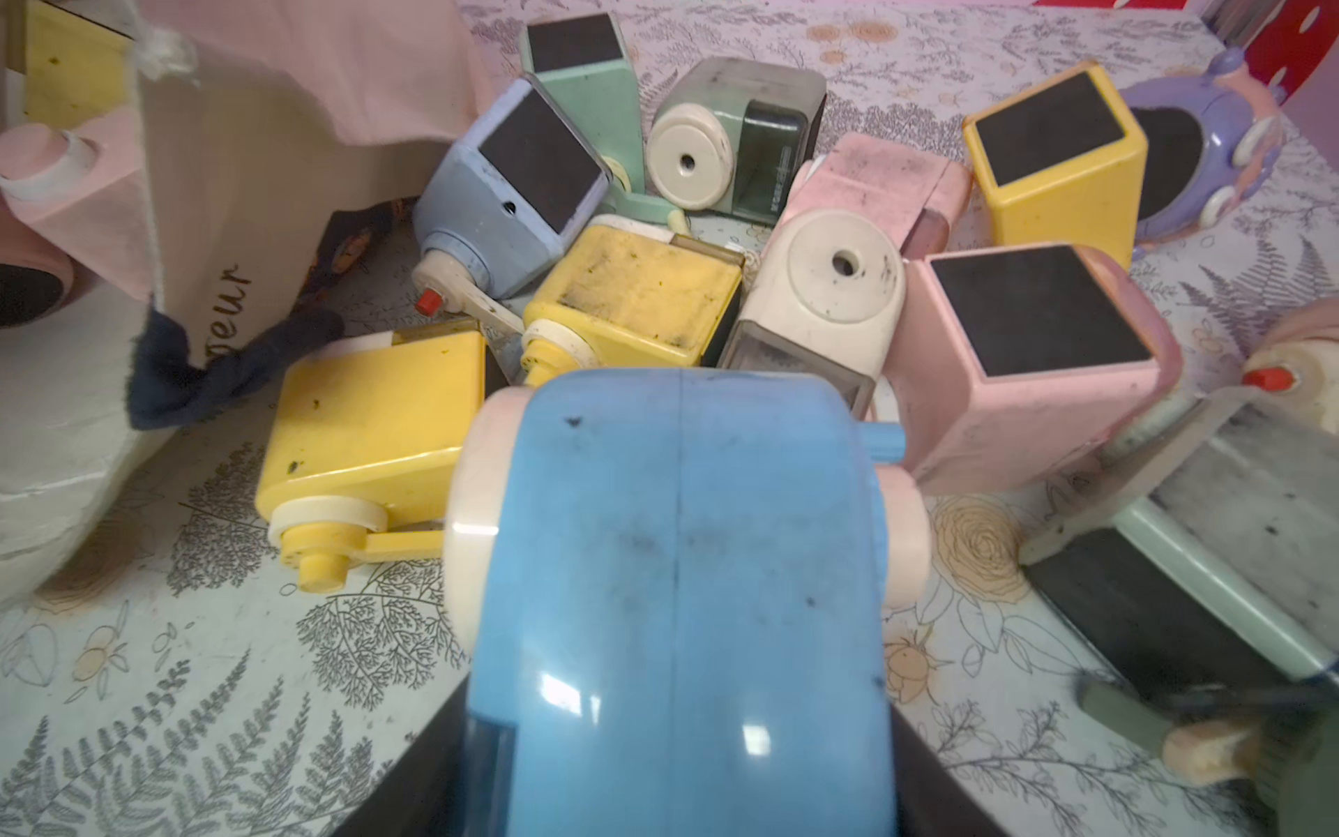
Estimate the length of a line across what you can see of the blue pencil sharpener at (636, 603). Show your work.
Real size ~ 5.2 cm
Opposite edges: (484, 600), (880, 608)
Size in the image = sqrt((880 - 484)**2 + (608 - 600)**2) = 396 px
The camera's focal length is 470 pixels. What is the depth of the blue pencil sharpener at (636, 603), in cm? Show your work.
Depth = focal length * real size / size in the image = 470 * 5.2 / 396 = 6.2 cm
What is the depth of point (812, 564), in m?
0.062
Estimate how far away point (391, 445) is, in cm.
16.3
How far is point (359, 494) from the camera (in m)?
0.165
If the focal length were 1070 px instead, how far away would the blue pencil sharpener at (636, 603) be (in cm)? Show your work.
Depth = focal length * real size / size in the image = 1070 * 5.2 / 396 = 14.1 cm
